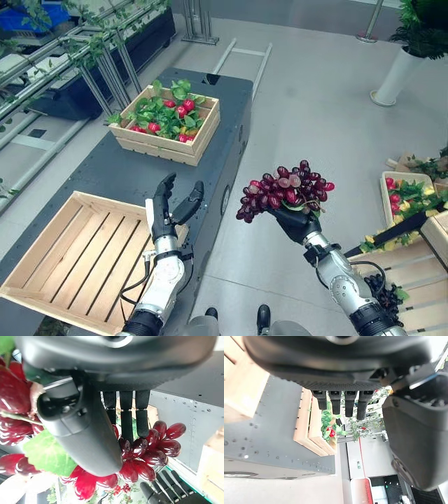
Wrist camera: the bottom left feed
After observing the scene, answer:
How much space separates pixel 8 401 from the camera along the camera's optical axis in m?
0.094

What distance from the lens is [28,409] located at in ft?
0.330

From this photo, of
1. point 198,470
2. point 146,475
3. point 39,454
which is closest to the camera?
point 39,454

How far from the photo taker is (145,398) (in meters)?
0.126

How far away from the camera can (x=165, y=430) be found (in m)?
0.149

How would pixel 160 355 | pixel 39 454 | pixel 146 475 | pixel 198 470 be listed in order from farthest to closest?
pixel 198 470
pixel 146 475
pixel 39 454
pixel 160 355

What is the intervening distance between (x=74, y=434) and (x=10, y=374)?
0.091m

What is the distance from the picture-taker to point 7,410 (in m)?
0.095

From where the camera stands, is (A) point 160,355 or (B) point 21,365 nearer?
(A) point 160,355

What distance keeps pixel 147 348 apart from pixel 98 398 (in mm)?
35

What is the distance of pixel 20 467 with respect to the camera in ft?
0.363

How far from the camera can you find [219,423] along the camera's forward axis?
362 mm

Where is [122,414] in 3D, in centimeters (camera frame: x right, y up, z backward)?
(1.5, 1.2, -14.7)

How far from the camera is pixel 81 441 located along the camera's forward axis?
67mm

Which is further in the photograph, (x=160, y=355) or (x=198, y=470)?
(x=198, y=470)

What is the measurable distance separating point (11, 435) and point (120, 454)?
4.39 inches

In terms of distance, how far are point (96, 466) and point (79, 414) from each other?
0.161 ft

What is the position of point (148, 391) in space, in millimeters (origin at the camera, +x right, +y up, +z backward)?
(42, 36, -119)

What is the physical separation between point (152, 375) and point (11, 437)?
0.140 m

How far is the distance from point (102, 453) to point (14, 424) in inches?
3.64

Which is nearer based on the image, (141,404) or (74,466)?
(74,466)

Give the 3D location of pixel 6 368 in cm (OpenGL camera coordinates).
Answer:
(-9.7, 5.0, -9.5)

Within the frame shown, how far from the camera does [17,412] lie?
0.099 meters
